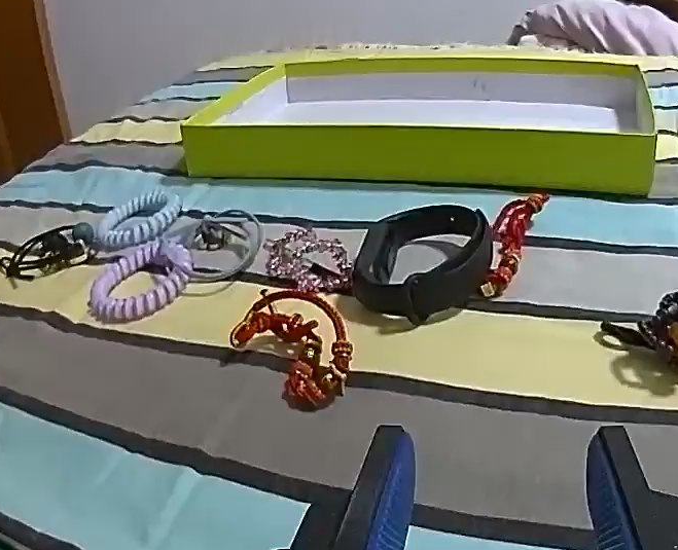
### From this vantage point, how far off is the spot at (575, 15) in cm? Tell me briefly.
76.4 centimeters or so.

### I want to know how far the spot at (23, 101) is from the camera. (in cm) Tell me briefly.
Roughly 110.2 centimeters.

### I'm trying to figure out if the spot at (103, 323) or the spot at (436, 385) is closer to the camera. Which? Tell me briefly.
Going with the spot at (436, 385).

